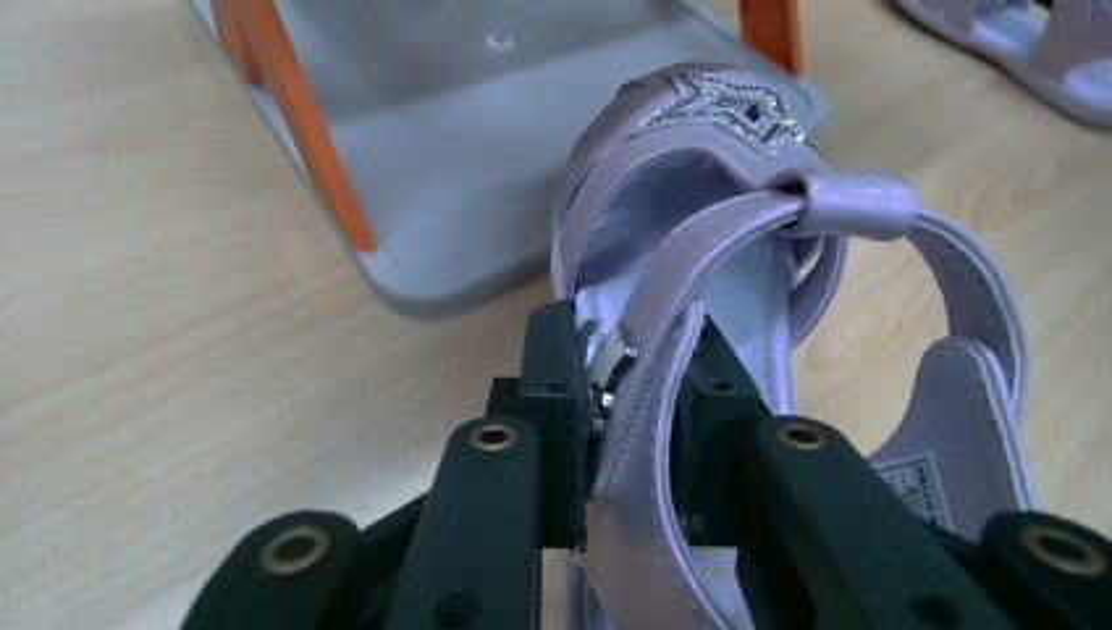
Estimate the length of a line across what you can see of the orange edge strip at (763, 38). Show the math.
Physical size ≈ 3.0 cm
Edge pixels: (743, 38), (798, 38)
Size in pixels = 798 − 743 = 55 px
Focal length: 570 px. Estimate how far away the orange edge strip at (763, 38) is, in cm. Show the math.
Distance from the camera = focal length × physical size ÷ size in pixels = 570 × 3.0 ÷ 55 = 31.1 cm
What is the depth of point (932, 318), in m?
0.225
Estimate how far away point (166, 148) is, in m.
0.229
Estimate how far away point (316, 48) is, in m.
0.265
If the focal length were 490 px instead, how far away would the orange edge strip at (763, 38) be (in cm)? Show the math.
Distance from the camera = focal length × physical size ÷ size in pixels = 490 × 3.0 ÷ 55 = 26.7 cm
